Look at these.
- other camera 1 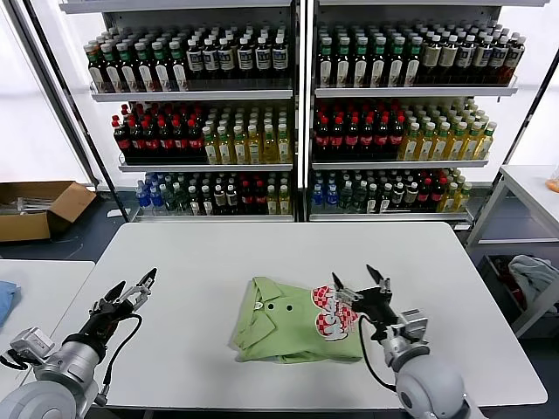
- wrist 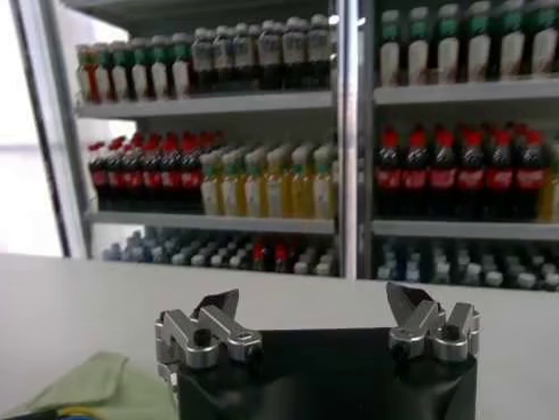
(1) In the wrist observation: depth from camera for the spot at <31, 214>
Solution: 2.36 metres.
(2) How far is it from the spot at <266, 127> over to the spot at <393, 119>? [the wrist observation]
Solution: 0.45 metres.
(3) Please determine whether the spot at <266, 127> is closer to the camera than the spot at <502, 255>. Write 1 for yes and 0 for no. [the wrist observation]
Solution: 0
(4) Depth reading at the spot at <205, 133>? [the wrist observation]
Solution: 1.40 metres.
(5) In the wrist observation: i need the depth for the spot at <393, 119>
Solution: 1.26 metres.
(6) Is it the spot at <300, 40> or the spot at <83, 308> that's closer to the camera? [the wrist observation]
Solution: The spot at <83, 308>.
